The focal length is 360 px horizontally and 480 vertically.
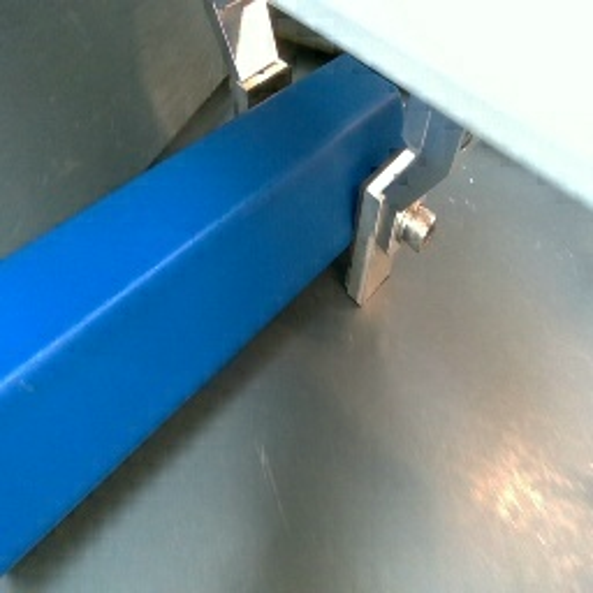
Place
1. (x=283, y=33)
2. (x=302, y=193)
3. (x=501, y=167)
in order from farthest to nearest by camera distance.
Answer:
(x=283, y=33)
(x=501, y=167)
(x=302, y=193)

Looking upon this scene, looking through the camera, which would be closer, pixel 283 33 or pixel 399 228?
pixel 399 228

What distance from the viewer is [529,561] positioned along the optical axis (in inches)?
3.83

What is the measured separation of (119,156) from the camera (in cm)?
14.8

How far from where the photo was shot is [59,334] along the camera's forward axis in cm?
8.5

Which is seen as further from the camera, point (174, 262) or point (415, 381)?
point (415, 381)

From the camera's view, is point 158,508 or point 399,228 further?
point 399,228

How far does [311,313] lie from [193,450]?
0.05 m

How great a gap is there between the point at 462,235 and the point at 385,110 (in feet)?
0.18

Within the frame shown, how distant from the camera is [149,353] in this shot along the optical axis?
100mm

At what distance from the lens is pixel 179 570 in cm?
9.4

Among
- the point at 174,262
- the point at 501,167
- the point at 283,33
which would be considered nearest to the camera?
the point at 174,262

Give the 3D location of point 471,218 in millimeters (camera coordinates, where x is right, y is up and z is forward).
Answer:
(81, 27, 160)

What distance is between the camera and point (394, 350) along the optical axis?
12.7cm

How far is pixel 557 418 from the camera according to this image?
11.7cm

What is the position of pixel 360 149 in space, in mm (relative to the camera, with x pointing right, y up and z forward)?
(26, 41, 132)

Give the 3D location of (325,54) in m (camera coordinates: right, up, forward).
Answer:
(0.022, 0.111, 0.219)

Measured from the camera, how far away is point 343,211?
0.449ft

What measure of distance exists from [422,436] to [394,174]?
6.7 cm

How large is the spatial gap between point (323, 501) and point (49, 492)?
73mm

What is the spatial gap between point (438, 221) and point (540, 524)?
0.306 feet

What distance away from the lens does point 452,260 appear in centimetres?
14.8

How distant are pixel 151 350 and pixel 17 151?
0.08 metres
